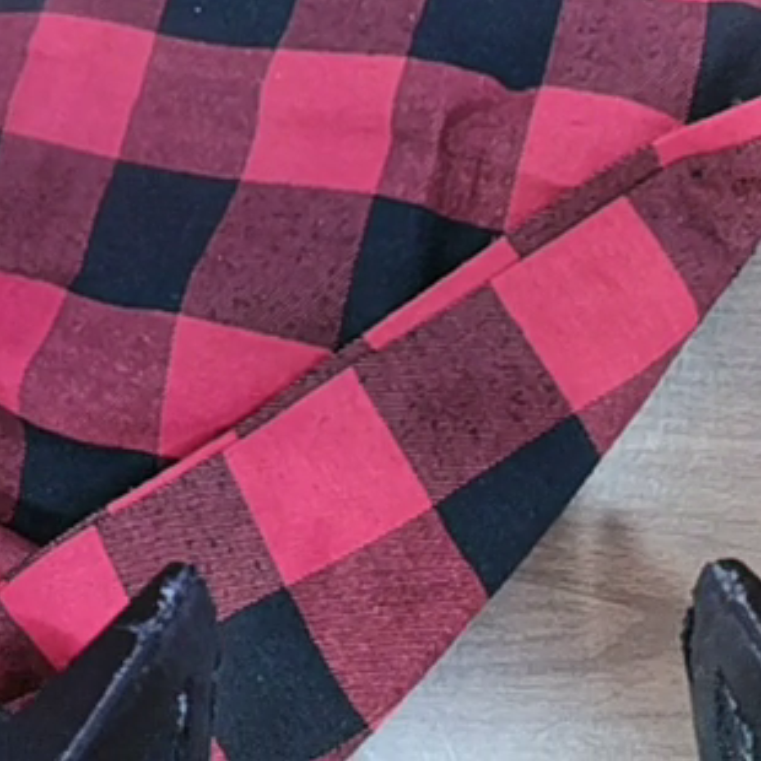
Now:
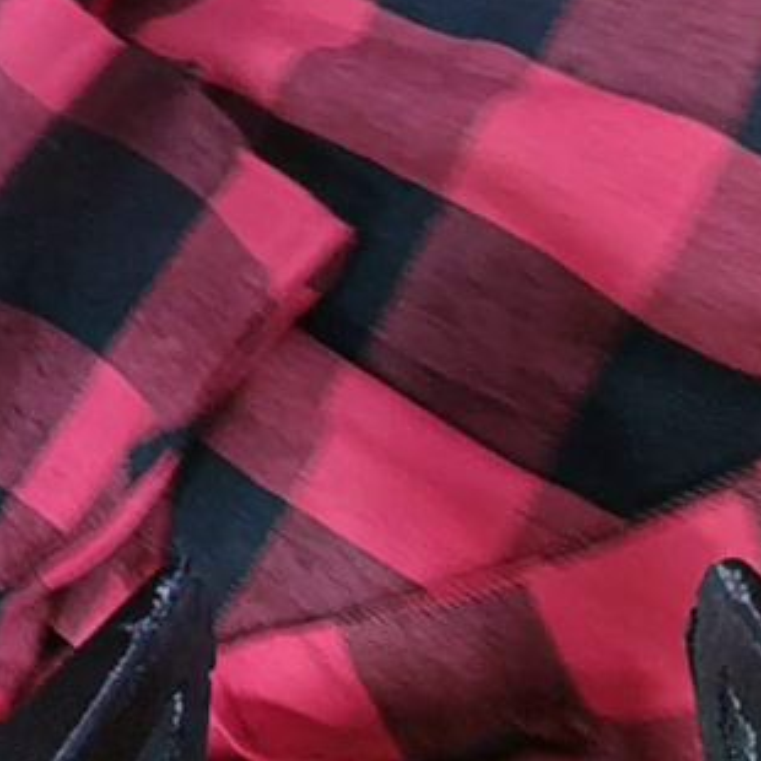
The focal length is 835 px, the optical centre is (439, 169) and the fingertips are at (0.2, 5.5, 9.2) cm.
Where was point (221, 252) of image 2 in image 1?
out of view
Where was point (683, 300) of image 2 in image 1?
[40, 404]
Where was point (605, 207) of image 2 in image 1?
out of view
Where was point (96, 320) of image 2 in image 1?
out of view
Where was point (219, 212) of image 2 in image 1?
out of view
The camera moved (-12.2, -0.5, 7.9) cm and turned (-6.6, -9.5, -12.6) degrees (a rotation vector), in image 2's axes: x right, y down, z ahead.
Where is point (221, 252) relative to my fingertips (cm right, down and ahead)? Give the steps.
Match in image 1: out of view, so can't triangulate
Depth: about 15.1 cm
Right of the camera = (x - centre x) * depth / focal length = (221 - 439) * 15.1 / 835 = -3.9 cm
Down from the camera = (y - centre y) * depth / focal length = (252 - 169) * 15.1 / 835 = 1.5 cm
From the fingertips = (right, down, depth) - fingertips = (-3.9, 1.5, 15.1) - (0.2, 5.5, 9.2) = (-4.1, -4.0, 5.9) cm
Between the fingers? no
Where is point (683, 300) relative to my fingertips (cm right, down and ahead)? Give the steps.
Match in image 1: (40, 404)
Lens distortion: too large to triangulate
Depth: about 13.7 cm
Right of the camera: about 4.2 cm
Down from the camera: about 2.2 cm
From the fingertips = (right, down, depth) - fingertips = (4.2, 2.2, 13.7) - (0.2, 5.5, 9.2) = (4.0, -3.3, 4.5) cm
Between the fingers? no
